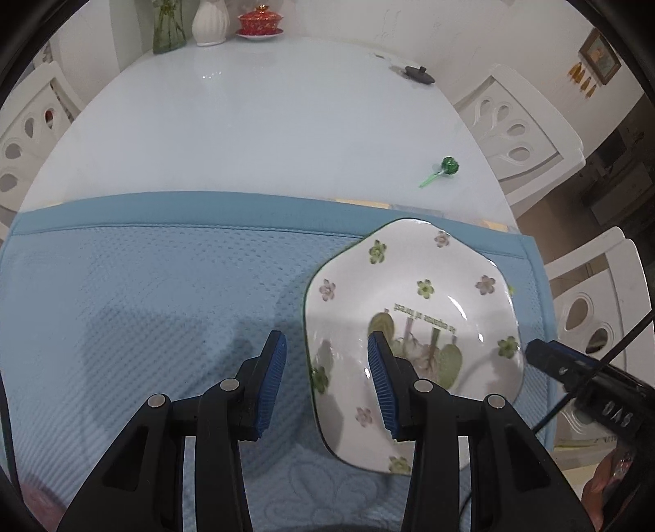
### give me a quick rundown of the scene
A wrist or hand-held camera looks over a white table partly covered by a light blue quilted mat, with a floral-patterned dish between and behind the black gripper's fingers. A green lollipop and a small dark object lie further back, with vases and a red lidded pot at the far edge. White chairs with cut-out backs stand around the table.

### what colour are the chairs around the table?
The chairs are white.

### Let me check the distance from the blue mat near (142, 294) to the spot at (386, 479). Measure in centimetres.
About 23.2 cm apart.

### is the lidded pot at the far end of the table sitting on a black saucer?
No, the saucer under the lidded pot is white.

